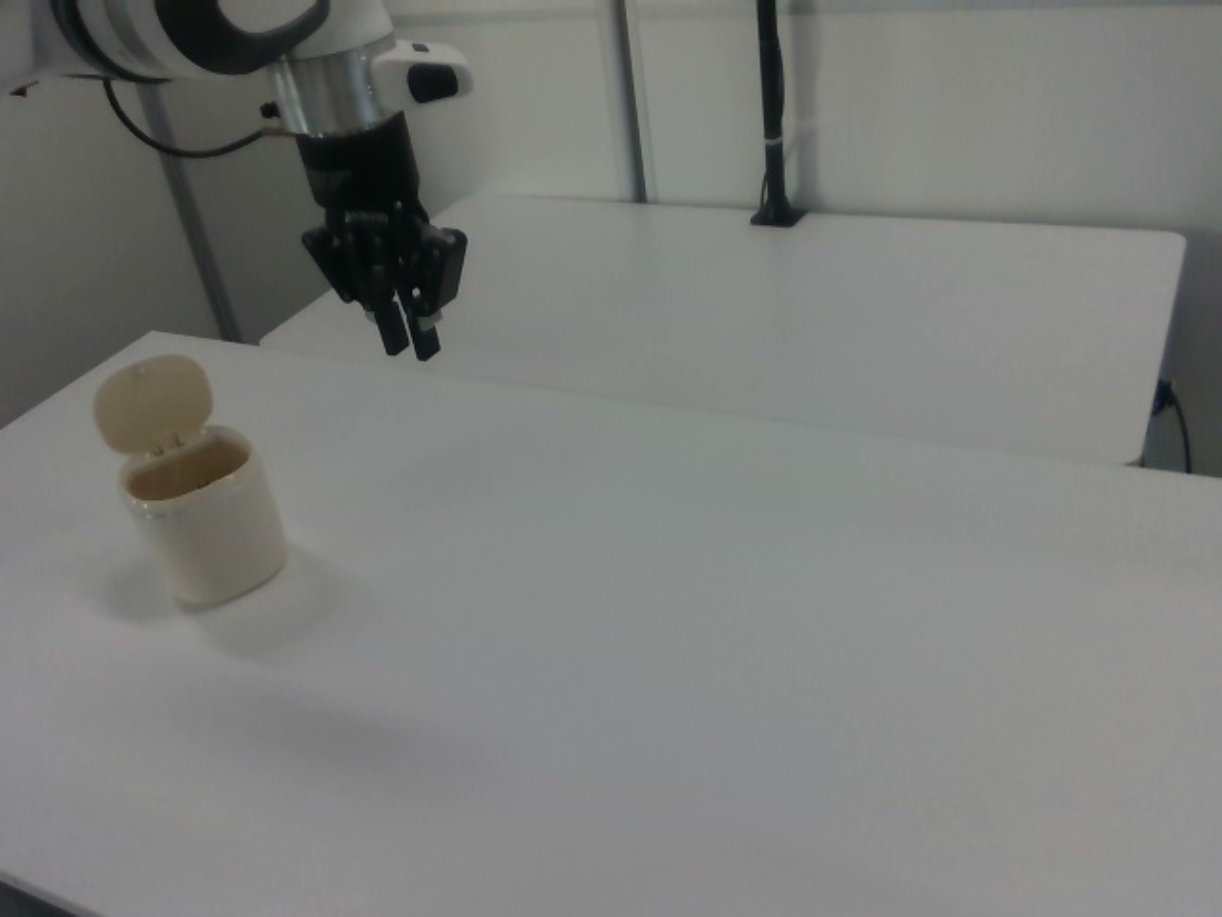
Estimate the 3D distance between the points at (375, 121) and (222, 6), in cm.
14.5
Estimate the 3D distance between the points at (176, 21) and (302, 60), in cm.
10.3
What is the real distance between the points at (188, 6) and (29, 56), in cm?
12.1
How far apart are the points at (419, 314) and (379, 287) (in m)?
0.053
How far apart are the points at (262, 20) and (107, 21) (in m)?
0.087
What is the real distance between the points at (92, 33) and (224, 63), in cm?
8.2
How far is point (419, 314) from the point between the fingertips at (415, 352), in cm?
4.9
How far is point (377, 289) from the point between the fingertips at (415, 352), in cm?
5.4
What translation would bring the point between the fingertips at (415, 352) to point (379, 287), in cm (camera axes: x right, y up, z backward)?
-2.5, 4.8, 1.1
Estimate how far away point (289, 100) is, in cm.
74.1
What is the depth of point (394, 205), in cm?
79.4
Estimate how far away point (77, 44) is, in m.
0.683
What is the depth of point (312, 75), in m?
0.726
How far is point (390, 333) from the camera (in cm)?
87.3
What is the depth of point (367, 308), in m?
0.857
